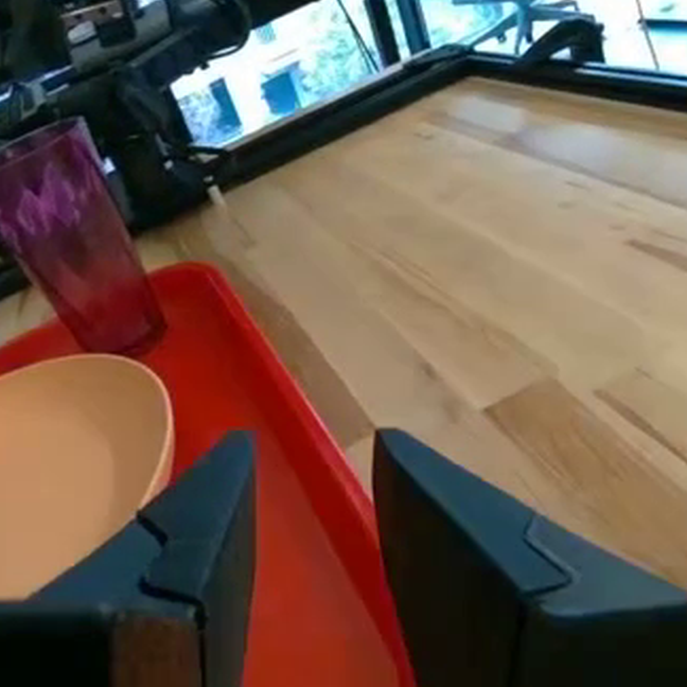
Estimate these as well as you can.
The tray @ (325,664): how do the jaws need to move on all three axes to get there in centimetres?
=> 1.5 to the right, 14.1 down, 9.6 forward
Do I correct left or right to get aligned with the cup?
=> left
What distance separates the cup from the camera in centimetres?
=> 43.3
